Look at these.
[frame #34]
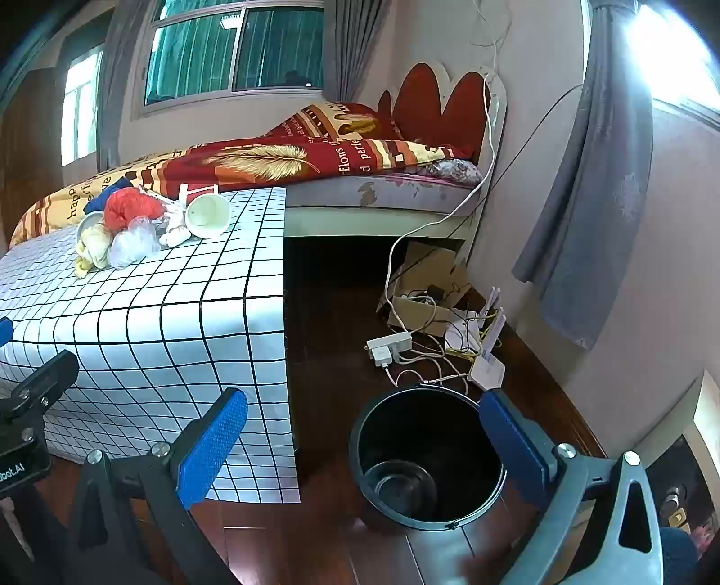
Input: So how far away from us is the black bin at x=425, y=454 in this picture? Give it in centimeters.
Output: 51.3 centimetres
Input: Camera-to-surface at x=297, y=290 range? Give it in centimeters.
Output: 104.8 centimetres
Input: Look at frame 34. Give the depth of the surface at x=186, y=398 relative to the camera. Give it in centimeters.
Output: 28.4 centimetres
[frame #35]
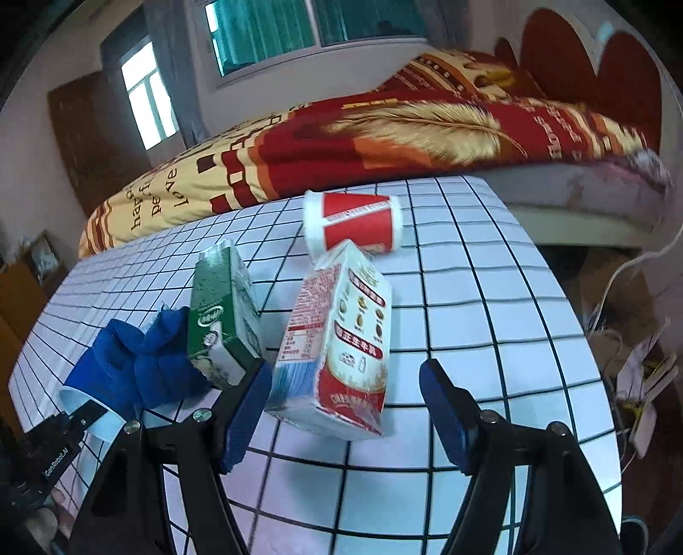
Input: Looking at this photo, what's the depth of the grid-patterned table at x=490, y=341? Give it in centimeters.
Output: 15.4 centimetres
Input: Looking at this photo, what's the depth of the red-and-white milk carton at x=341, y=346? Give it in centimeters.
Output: 12.6 centimetres
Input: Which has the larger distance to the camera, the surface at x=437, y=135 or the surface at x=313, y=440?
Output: the surface at x=437, y=135
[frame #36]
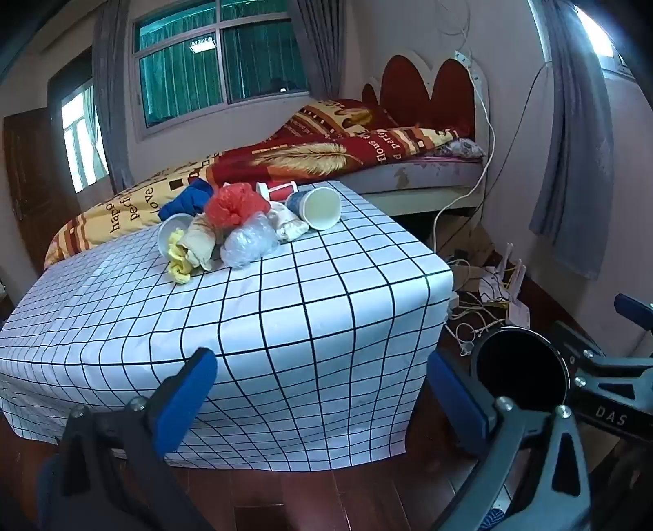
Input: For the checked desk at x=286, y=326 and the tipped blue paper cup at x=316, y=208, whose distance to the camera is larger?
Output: the tipped blue paper cup
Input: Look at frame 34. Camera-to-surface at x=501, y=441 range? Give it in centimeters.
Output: 8.5 centimetres
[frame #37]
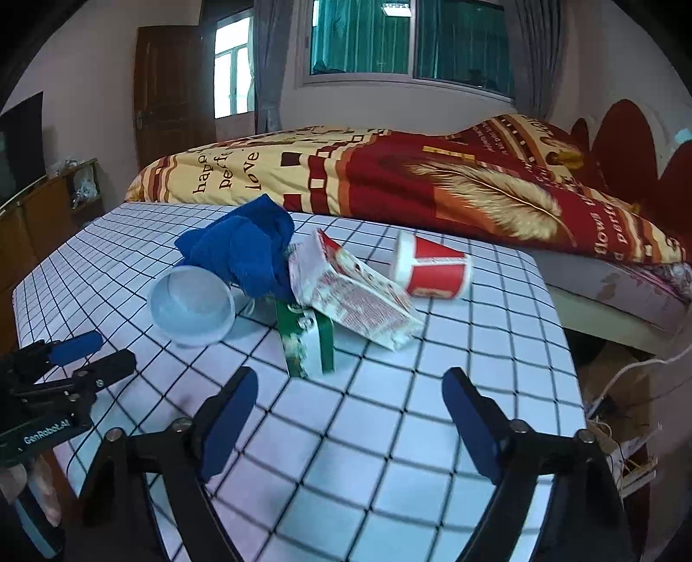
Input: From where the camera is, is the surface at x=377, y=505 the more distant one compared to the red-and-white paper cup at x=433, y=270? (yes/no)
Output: no
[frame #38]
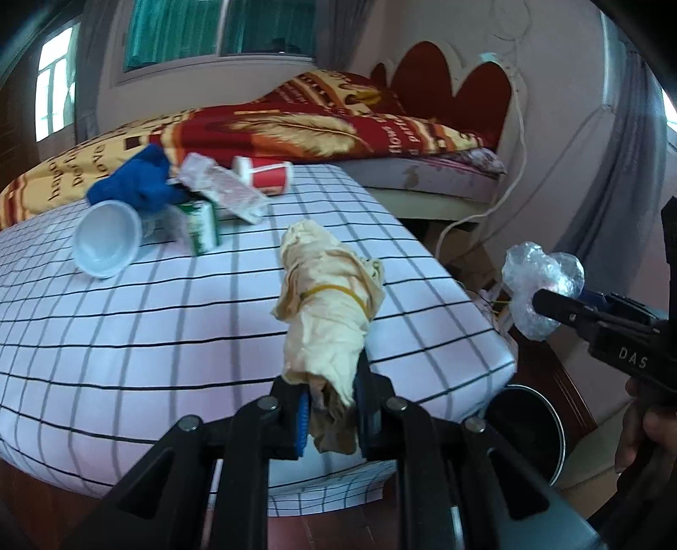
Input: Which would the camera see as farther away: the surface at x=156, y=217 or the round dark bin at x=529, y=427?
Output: the round dark bin at x=529, y=427
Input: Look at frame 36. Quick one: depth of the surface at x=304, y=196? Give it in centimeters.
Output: 37.2 centimetres
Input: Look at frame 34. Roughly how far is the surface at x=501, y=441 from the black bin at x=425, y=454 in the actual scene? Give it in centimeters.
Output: 50.4 centimetres
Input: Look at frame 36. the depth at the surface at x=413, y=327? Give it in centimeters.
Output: 28.7 centimetres
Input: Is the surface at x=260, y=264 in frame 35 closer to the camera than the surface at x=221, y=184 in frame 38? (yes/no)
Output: no
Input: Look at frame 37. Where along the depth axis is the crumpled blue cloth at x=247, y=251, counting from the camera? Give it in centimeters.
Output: 18.8 centimetres
